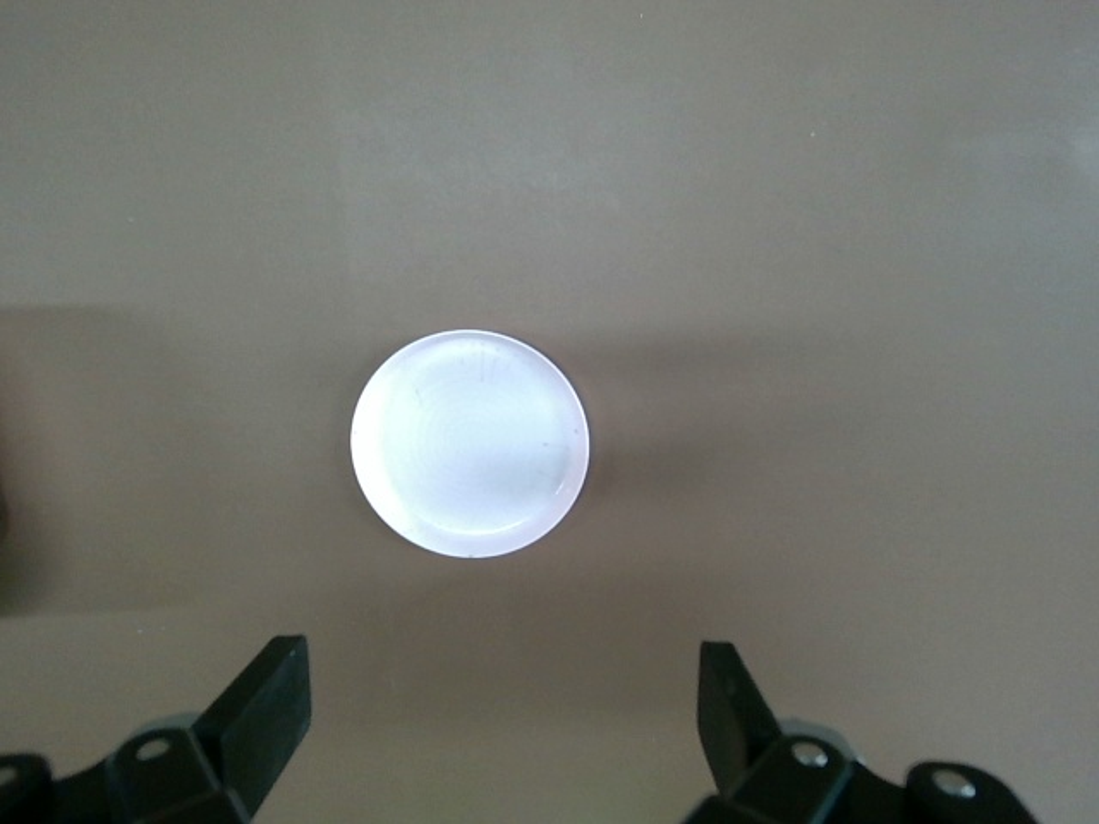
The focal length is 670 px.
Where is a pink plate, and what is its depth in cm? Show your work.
Pixel: (473, 443)
Opposite edges: (351, 443), (589, 443)
Span in pixels = 589 - 351 = 238 px
Real span ≈ 18.6 cm
Distance = focal length · real span / span in pixels = 670 · 18.6 / 238 = 52.4 cm
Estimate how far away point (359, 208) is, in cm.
49.0
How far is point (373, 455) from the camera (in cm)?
52.8
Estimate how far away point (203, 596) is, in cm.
56.6
